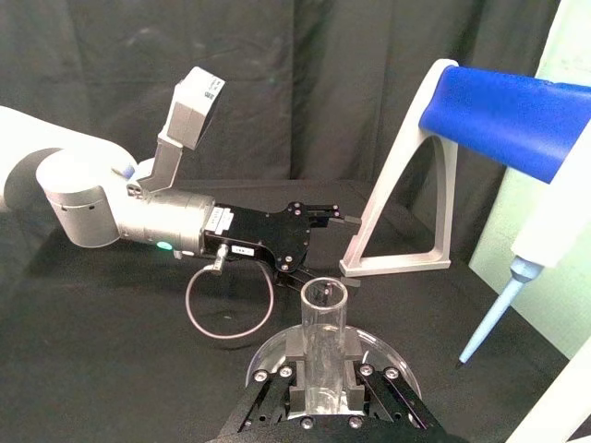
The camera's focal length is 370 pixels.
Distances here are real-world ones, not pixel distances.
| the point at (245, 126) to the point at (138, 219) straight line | 45.5 centimetres. |
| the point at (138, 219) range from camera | 32.6 centimetres. |
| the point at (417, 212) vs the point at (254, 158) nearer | The point at (254, 158). |
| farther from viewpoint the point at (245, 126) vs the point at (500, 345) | The point at (245, 126). |
